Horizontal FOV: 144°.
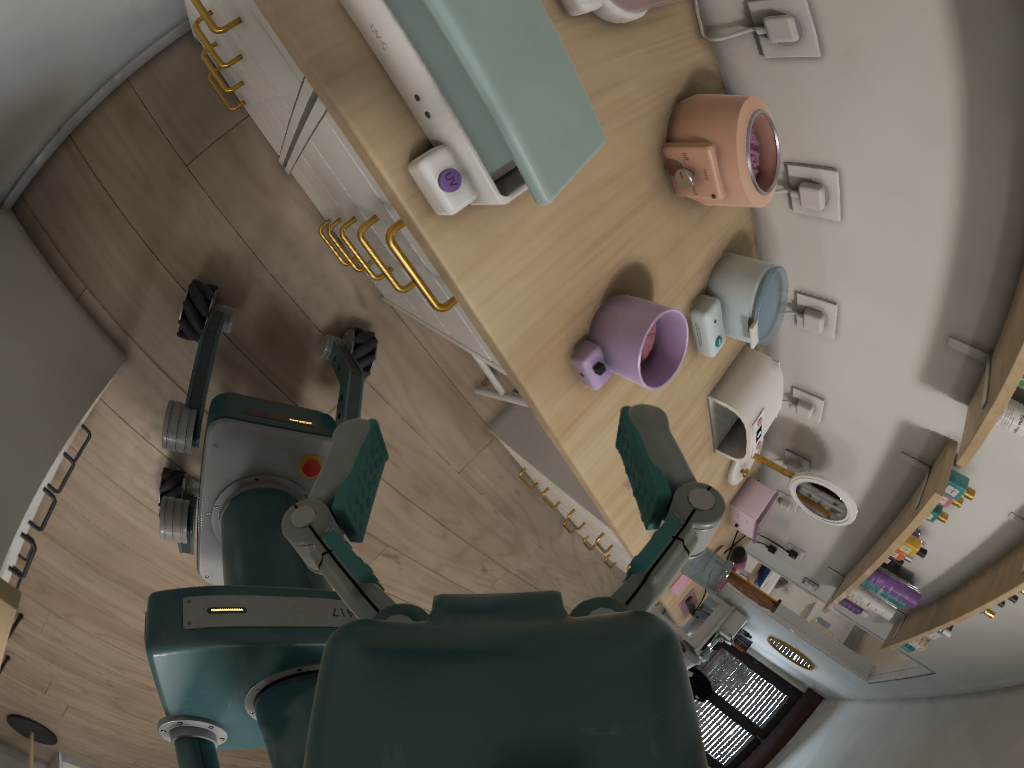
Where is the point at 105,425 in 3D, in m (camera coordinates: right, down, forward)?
(-1.077, 0.110, 0.695)

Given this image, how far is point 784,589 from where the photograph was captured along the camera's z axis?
382.3cm

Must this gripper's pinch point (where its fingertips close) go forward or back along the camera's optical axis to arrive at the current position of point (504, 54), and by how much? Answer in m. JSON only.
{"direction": "forward", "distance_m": 0.068}

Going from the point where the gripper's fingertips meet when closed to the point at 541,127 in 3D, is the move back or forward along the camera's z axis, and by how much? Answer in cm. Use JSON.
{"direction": "forward", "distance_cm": 10.1}

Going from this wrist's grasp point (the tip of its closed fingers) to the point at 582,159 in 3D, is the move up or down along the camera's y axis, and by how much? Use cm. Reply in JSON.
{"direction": "up", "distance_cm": 17.4}

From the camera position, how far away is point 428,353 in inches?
47.77

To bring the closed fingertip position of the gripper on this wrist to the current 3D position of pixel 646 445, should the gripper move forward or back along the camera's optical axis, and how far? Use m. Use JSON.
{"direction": "back", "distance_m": 0.019}

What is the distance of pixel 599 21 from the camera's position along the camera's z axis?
297 mm

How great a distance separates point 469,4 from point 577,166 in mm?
133

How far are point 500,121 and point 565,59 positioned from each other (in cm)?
10.7

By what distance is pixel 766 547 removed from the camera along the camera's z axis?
4.637 feet

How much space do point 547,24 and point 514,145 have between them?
0.12 meters

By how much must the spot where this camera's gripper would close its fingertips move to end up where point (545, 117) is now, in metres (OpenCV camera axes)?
(0.025, -0.184, 0.103)

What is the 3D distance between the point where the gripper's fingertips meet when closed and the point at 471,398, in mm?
1252

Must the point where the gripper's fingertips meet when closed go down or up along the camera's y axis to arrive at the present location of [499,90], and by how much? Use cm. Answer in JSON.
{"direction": "up", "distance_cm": 17.9}

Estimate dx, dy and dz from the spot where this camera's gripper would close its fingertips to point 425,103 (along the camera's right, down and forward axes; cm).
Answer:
(-5.6, -20.6, 11.1)

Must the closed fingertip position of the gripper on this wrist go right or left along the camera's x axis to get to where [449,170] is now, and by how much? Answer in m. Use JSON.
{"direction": "left", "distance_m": 0.040}

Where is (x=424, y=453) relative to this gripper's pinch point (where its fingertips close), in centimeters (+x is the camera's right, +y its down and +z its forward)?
(-28.9, 21.9, 121.4)

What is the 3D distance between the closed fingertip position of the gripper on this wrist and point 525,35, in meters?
0.25

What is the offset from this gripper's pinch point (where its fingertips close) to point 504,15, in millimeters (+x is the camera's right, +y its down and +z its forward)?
(-1, -244, 62)
